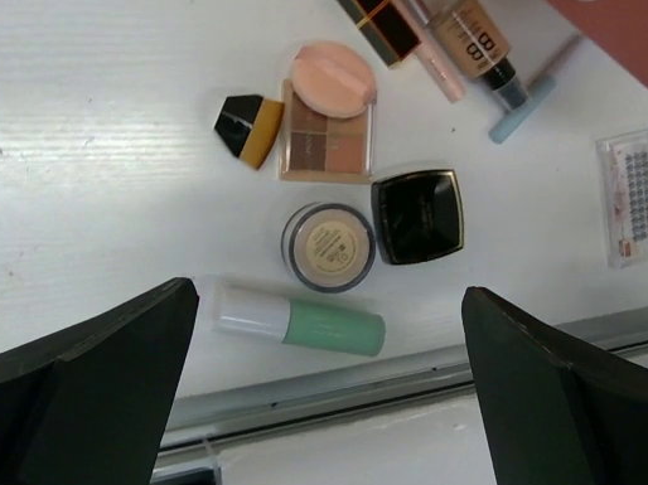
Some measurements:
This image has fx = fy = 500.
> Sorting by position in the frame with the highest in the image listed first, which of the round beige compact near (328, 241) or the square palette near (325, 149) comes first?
the square palette
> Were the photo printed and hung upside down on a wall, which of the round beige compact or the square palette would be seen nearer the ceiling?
the round beige compact
